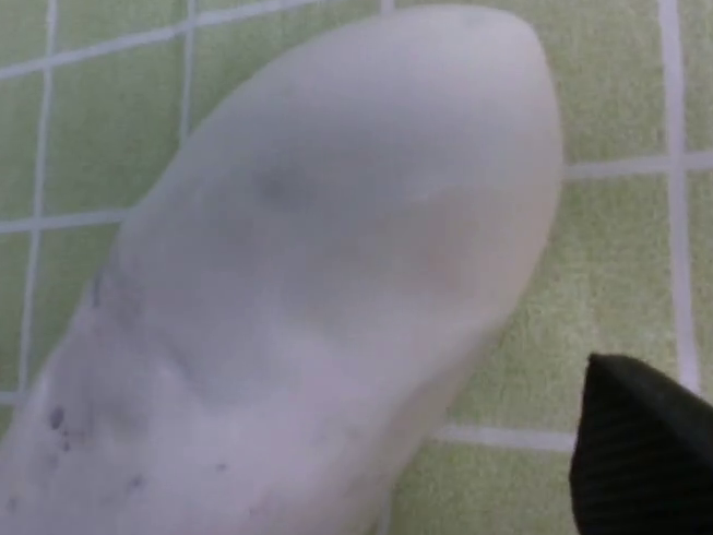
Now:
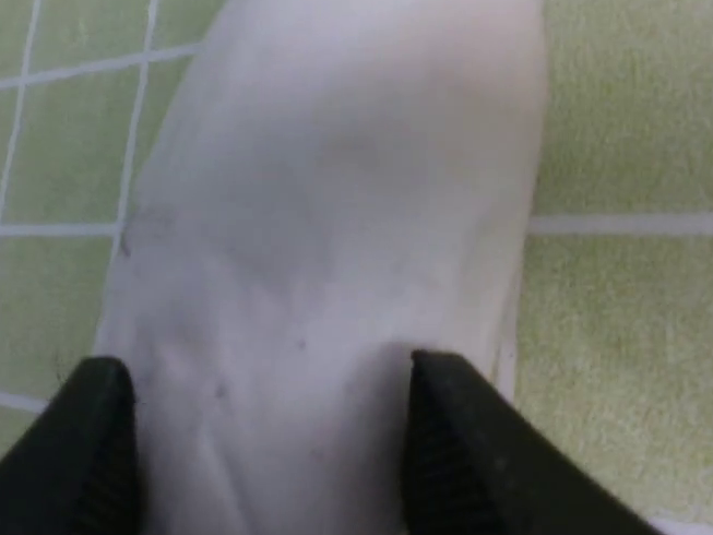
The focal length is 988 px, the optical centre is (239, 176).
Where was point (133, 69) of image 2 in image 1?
[38, 74]
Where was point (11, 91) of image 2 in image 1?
out of view
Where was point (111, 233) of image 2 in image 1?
[29, 229]
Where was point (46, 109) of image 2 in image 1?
out of view
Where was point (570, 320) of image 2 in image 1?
hidden
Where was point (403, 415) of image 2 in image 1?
on the gripper
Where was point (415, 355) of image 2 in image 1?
on the gripper
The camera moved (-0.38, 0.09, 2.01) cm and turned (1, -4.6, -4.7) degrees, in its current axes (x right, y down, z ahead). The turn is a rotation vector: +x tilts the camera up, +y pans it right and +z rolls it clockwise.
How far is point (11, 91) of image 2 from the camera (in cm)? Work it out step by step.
Match in image 1: out of view, so can't triangulate
Depth ≈ 27.0 cm
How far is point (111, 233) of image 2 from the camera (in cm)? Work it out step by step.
Match in image 1: (29, 229)
Lens distortion: small
With the camera's turn undone = (29, 229) rotated by (-1, 4.6, 4.7) degrees = (106, 232)
Shift in x = 106 − 111 = -5 px, too small to triangulate
Depth ≈ 22.6 cm
